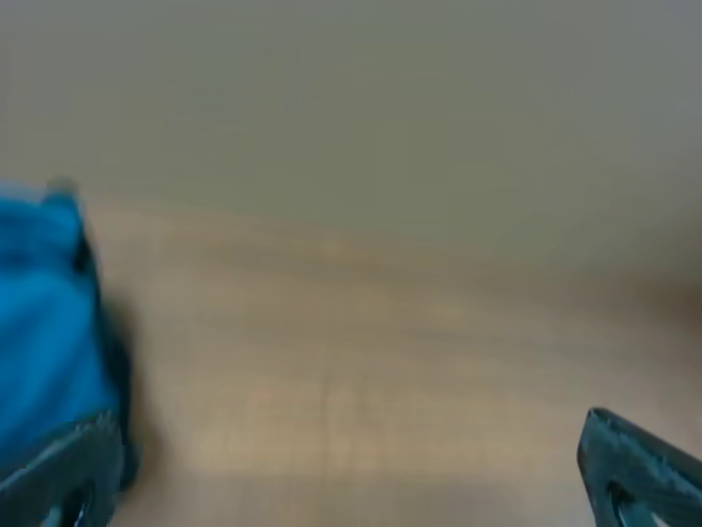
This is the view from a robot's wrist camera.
If I'm looking through this camera, how far away is point (476, 32) in cm? Leave out the unit.
53.7

how far away is point (571, 494) from the camera in this shot
Answer in cm. Leave out the unit.
36.8

Check: point (603, 436) nearer than 4 cm to camera? Write 1 for yes and 0 for no.
0

checking depth order, point (512, 454) or point (604, 220) nearer the camera?
point (512, 454)

